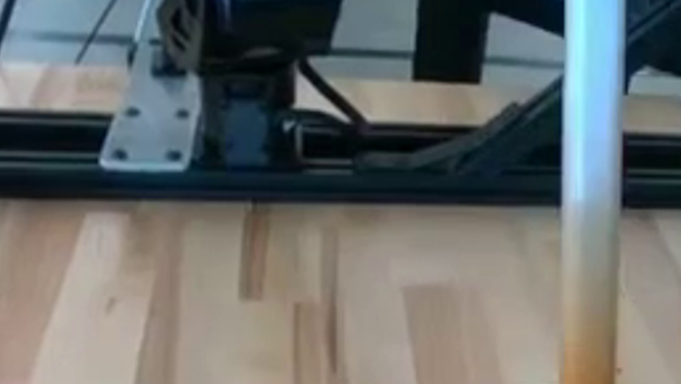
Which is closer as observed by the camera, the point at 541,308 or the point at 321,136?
the point at 541,308

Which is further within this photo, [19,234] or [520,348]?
[19,234]

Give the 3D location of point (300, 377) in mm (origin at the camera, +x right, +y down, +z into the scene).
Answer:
(-18, 90, 419)

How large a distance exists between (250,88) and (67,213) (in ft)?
0.414

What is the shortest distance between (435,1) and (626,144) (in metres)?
0.306

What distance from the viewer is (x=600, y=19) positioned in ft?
0.281

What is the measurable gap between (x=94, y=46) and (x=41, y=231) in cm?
246.8

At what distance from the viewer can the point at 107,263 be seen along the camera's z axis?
49.2 centimetres

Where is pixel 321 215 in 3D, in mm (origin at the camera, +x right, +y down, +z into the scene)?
(-9, 15, 538)

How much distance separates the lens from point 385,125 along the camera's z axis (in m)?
0.603

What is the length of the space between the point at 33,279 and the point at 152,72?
0.154 metres

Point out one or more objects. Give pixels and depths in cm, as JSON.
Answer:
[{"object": "pale wooden handle", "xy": [597, 112], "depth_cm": 8.7}]

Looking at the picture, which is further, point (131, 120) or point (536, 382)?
point (131, 120)

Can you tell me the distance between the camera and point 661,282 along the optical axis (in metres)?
0.493

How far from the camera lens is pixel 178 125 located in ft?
1.838

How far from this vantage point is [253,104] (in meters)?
0.535

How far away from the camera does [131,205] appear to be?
21.29 inches

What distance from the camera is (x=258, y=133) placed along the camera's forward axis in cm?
54.0
